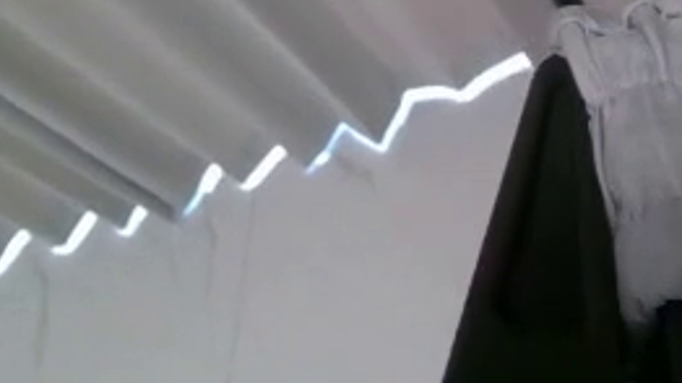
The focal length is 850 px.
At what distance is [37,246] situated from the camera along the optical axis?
2132mm

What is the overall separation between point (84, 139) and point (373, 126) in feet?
1.810

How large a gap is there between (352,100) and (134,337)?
64.6cm

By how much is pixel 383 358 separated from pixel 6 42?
2.752 ft

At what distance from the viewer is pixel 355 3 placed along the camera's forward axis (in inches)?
59.29

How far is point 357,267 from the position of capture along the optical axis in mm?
1622

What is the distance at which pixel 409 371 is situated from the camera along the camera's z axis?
1468mm

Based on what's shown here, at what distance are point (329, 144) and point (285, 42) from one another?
0.990 feet

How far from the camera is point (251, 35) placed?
1.546 metres

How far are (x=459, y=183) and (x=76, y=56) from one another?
711 millimetres

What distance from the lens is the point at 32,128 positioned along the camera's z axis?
1.741 metres

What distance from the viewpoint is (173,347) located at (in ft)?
5.843

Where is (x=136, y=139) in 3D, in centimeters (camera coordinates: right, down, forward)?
(-38.6, -10.8, 179.9)

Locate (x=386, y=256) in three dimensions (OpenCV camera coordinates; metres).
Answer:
(0.094, 0.119, 1.598)

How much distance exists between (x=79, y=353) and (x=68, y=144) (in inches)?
17.08

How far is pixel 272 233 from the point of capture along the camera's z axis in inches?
69.76

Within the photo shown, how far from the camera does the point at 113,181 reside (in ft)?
6.166

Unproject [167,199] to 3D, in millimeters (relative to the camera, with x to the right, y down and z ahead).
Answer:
(-347, 12, 1928)
